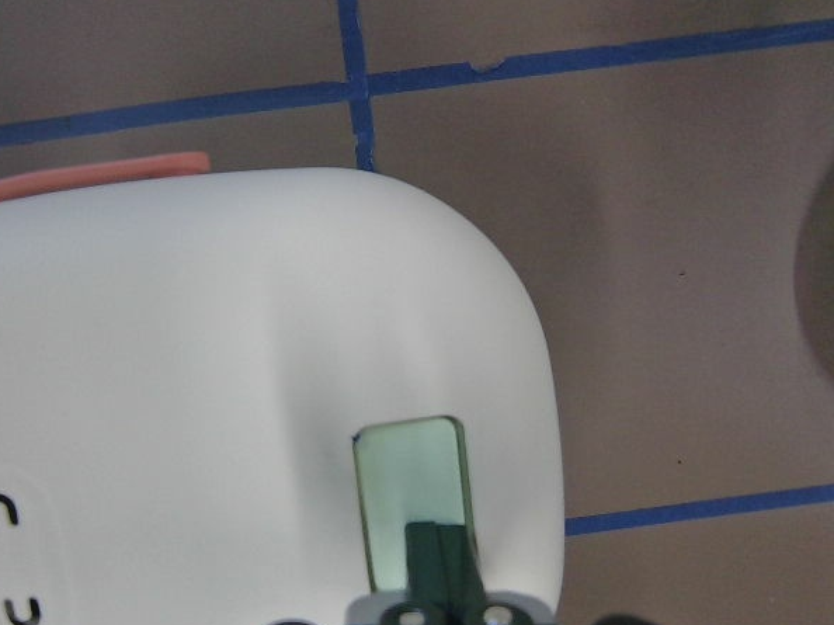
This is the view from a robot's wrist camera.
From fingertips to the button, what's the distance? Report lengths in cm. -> 2.8 centimetres
